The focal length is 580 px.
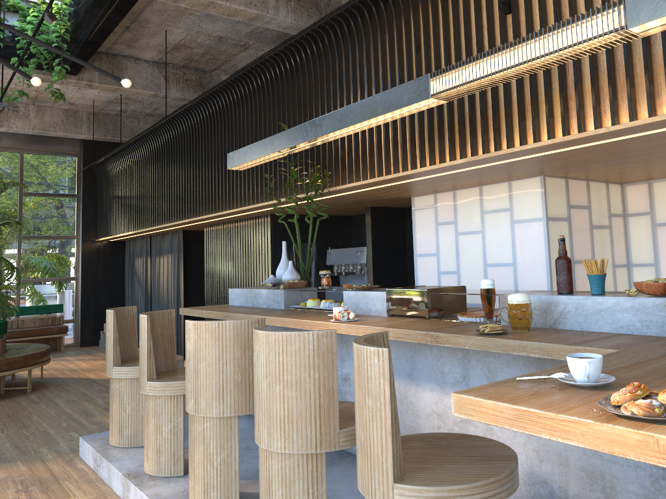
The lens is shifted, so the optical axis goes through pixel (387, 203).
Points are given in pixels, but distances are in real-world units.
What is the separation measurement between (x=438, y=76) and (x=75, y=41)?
5.21 m

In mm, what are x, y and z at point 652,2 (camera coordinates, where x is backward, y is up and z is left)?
(-2338, 812, -1067)

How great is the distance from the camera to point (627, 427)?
1.10 metres

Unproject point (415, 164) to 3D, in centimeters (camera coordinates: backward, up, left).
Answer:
(-434, 30, -20)

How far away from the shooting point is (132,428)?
4109 mm

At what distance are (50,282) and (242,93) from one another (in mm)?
7066

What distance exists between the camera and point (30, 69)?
646cm

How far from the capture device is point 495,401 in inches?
53.1

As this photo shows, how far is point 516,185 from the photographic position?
4844mm

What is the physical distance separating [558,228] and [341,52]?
242cm

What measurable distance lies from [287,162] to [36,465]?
2934mm

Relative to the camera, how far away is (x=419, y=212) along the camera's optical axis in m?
5.75

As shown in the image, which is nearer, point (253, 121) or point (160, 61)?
point (253, 121)

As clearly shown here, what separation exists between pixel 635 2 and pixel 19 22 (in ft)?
24.6

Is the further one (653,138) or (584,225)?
(584,225)

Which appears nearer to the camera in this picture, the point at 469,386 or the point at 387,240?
the point at 469,386

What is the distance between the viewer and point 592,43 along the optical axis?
2.58 metres

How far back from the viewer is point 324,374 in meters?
2.34

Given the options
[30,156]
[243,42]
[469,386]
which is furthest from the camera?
[30,156]

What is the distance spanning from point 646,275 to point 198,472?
13.4 ft

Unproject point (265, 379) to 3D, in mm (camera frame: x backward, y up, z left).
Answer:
(-2396, -730, 507)

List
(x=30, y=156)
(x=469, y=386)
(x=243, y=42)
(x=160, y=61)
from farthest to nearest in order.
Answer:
(x=30, y=156), (x=160, y=61), (x=243, y=42), (x=469, y=386)

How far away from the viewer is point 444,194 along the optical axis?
549cm
